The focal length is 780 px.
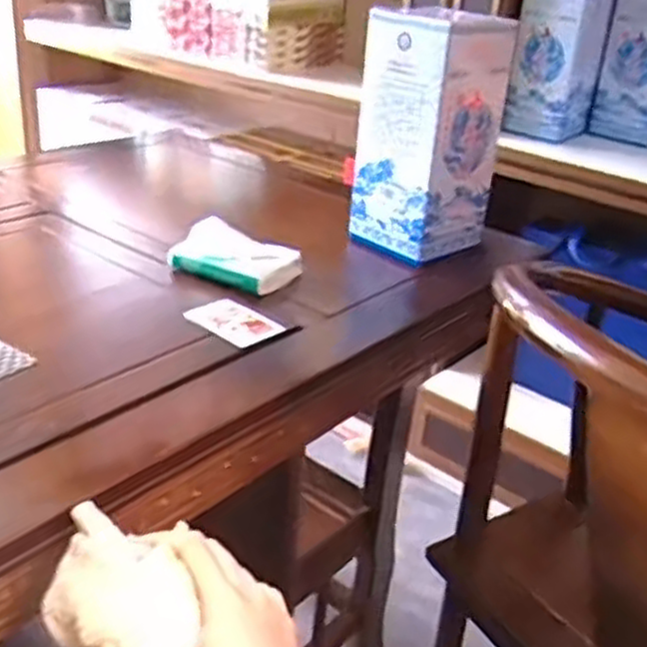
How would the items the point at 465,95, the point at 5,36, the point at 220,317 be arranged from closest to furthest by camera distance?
the point at 220,317
the point at 465,95
the point at 5,36

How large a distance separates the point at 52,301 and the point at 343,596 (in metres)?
1.760

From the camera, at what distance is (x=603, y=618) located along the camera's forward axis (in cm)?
76.5

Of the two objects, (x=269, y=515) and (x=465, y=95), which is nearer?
(x=465, y=95)

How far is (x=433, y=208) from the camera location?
0.917m

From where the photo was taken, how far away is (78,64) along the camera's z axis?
98.61 inches

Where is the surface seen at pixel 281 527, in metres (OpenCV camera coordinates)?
(-0.056, 0.268, 1.033)

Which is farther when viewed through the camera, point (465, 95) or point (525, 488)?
point (525, 488)

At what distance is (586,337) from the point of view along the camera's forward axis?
528 mm

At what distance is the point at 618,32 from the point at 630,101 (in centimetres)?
13.1

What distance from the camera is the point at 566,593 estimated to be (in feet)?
2.733

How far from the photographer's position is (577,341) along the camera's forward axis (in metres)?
0.528

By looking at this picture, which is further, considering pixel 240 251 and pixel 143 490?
pixel 240 251

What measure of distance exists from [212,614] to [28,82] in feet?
7.914

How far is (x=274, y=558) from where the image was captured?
1.041 metres

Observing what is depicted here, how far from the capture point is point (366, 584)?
3.844ft

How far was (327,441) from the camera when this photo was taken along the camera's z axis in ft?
5.894

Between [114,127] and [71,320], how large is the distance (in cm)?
69.6

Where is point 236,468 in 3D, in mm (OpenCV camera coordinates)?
(-74, 123, 666)

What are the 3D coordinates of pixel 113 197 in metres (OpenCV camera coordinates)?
(-0.669, -0.403, 2.485)

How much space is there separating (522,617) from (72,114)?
7.154ft

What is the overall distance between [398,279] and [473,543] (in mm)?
325

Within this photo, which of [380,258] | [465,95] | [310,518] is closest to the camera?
[465,95]
